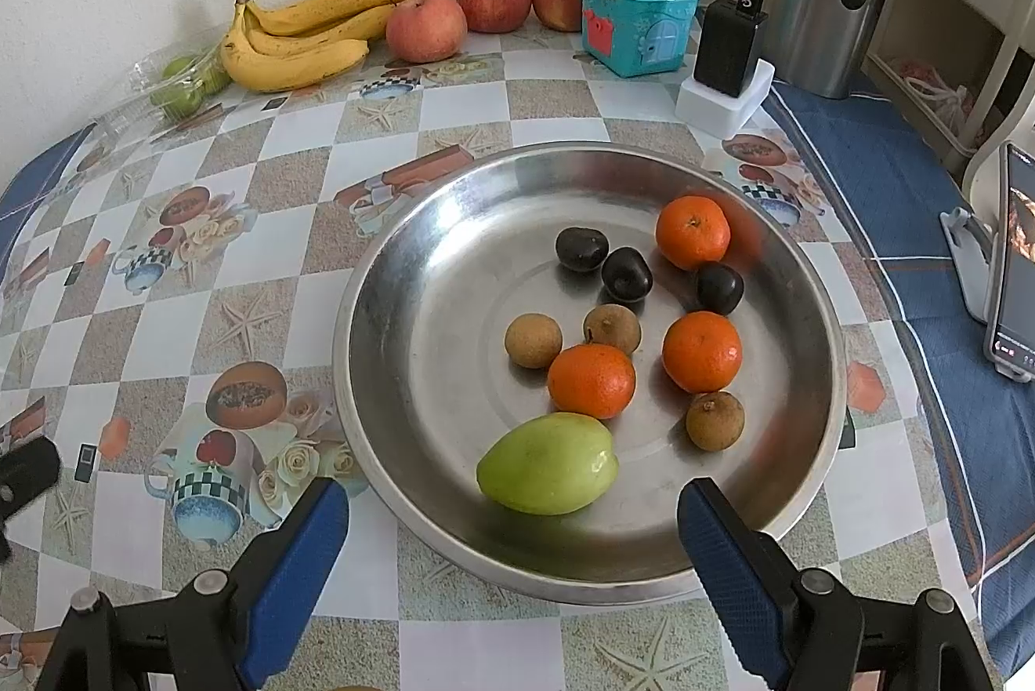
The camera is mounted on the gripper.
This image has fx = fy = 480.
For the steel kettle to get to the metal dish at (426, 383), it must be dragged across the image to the left.
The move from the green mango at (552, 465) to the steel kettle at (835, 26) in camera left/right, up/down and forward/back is 28.9 centimetres to the right, 34.7 centimetres up and 12.1 centimetres forward.
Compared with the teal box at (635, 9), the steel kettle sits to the right in the photo.
